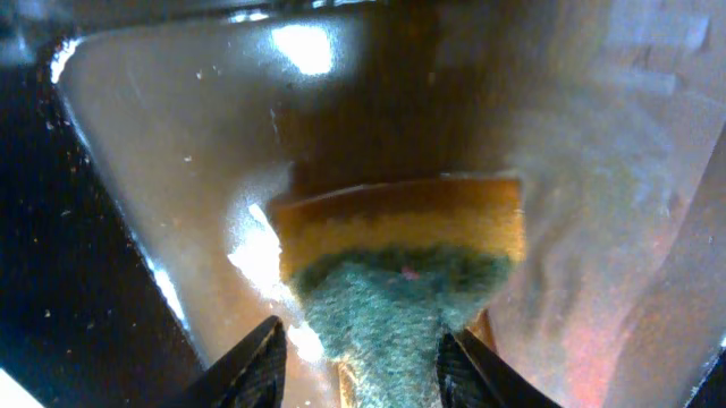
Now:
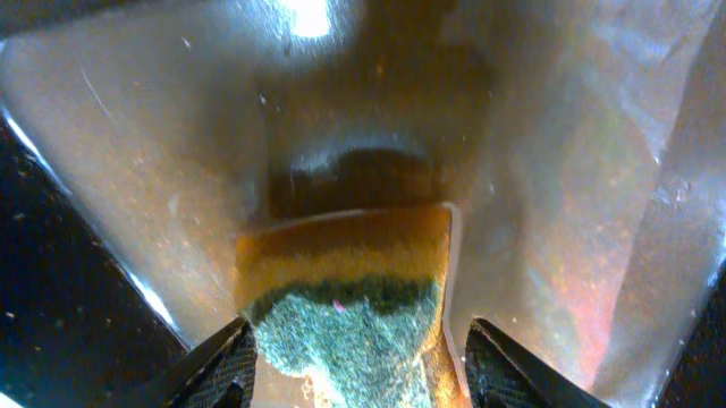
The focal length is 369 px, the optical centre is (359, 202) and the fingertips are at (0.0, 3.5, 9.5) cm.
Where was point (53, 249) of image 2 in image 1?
[91, 248]
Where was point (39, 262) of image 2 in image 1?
[78, 262]
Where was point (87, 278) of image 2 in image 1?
[118, 278]
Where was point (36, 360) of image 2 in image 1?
[66, 363]
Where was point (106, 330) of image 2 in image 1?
[131, 334]
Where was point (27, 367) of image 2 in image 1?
[56, 370]
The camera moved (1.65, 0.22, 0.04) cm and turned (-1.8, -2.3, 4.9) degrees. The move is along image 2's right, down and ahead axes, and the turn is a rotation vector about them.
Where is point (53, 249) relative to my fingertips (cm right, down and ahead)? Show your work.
Same point in image 1: (91, 248)
Lens distortion: small
Without the rotation = (91, 248) rotated by (1.8, 2.3, -4.9) degrees = (118, 257)
Parallax in x = 118 - 53 = 65 px
Pixels from centre = 118 - 359 = -241 px
Depth = (focal length * move right - pixels from centre * move ahead) / parallax = (369 * 1.65 - (-241) * 0.04) / 65 = (608.85 - (-9.64)) / 65 = 618.49 / 65 = 9.5 cm
Right of the camera = (x - centre x) * depth / focal length = (53 - 359) * 9.5 / 369 = -7.9 cm
Down from the camera = (y - centre y) * depth / focal length = (249 - 202) * 9.5 / 369 = 1.2 cm
Offset = (right, down, depth) - fingertips = (-7.9, 1.2, 9.5) - (0.0, 3.5, 9.5) = (-7.9, -2.3, 0.0) cm
Between the fingers? no
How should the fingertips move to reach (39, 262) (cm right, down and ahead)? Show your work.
Same point in image 1: (78, 262)
Lens distortion: small
Without the rotation = (78, 262) rotated by (1.8, 2.3, -4.9) degrees = (108, 271)
Parallax in x = 108 - 39 = 69 px
Pixels from centre = 108 - 359 = -251 px
Depth = (focal length * move right - pixels from centre * move ahead) / parallax = (369 * 1.65 - (-251) * 0.04) / 69 = (608.85 - (-10.04)) / 69 = 618.89 / 69 = 9.0 cm
Right of the camera = (x - centre x) * depth / focal length = (39 - 359) * 9.0 / 369 = -7.8 cm
Down from the camera = (y - centre y) * depth / focal length = (262 - 202) * 9.0 / 369 = 1.5 cm
Offset = (right, down, depth) - fingertips = (-7.8, 1.5, 9.0) - (0.0, 3.5, 9.5) = (-7.8, -2.0, -0.5) cm
Between the fingers? no
